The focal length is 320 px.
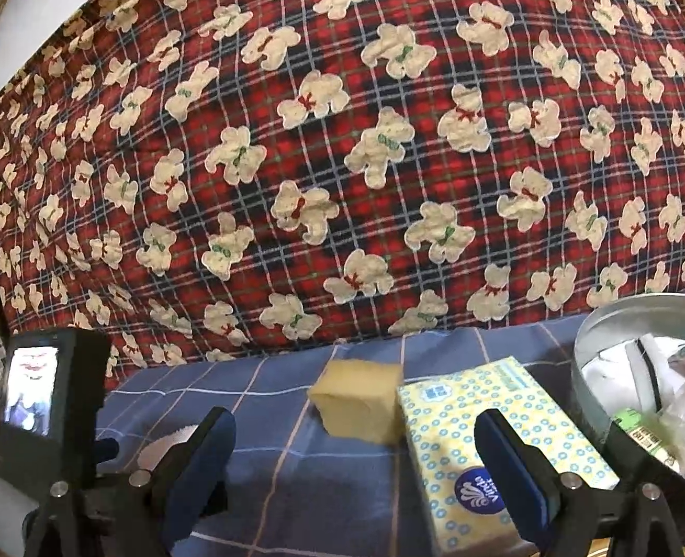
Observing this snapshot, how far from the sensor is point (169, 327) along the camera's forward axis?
0.442 m

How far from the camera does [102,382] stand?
0.397ft

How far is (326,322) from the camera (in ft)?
1.281

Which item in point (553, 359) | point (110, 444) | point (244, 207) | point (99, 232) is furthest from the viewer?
point (99, 232)

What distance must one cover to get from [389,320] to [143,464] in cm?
30.7

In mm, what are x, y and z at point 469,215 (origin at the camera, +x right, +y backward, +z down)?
(137, -329, -71)

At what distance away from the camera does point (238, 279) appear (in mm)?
378

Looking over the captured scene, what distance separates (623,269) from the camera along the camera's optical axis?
1.058 ft

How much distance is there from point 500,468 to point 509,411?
8.7 centimetres

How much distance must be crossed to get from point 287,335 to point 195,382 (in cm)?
14.5

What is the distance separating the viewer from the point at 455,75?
0.914 ft

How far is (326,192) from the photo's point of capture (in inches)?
13.15

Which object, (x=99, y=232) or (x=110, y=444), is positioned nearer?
(x=110, y=444)

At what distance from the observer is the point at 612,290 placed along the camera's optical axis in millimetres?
333

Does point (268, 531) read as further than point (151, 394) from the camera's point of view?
No

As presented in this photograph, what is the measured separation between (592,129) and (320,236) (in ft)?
1.200

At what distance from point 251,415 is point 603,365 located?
1.136 feet

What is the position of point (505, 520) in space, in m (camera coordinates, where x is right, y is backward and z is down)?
(0.067, -0.091, 0.096)

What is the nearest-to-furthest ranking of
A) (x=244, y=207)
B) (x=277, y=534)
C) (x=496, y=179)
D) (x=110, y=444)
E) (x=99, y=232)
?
(x=277, y=534) < (x=110, y=444) < (x=496, y=179) < (x=244, y=207) < (x=99, y=232)

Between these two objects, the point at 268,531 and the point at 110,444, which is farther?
the point at 110,444

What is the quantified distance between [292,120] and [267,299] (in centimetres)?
21.2

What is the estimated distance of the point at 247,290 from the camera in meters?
0.383

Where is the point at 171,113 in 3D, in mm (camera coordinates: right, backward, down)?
(-210, -322, -212)
